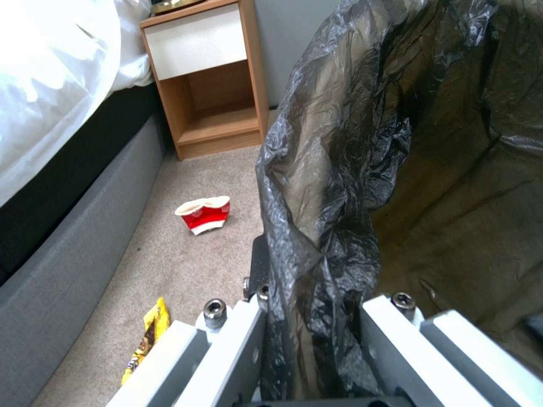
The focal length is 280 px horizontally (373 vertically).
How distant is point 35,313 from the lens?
1.820 feet

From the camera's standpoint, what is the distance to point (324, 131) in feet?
0.381

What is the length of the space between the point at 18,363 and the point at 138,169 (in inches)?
20.64

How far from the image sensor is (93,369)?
1.871ft

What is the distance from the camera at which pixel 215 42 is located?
932mm

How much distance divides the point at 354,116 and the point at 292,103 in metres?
0.029

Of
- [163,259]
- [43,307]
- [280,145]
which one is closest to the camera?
[280,145]

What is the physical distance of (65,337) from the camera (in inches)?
23.92

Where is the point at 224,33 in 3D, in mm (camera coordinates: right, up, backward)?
(-156, 434, -918)

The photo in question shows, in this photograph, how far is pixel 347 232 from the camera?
118 mm

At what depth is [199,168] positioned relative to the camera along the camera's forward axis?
3.467ft

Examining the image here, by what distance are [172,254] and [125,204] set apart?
222mm

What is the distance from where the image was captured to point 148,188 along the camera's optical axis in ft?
3.231

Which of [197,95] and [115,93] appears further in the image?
[197,95]

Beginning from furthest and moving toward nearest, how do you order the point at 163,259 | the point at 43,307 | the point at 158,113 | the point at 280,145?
1. the point at 158,113
2. the point at 163,259
3. the point at 43,307
4. the point at 280,145

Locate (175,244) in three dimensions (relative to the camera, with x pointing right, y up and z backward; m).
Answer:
(-0.272, -0.080, -0.785)

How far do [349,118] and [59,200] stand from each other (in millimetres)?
775

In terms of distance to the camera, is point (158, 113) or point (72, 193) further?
point (158, 113)

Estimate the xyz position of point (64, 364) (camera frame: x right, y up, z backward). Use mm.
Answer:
(-448, -257, -594)

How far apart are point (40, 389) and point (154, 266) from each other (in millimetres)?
288

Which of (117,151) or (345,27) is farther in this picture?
(117,151)

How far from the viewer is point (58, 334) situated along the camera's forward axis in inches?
23.39

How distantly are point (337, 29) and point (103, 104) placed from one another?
875mm
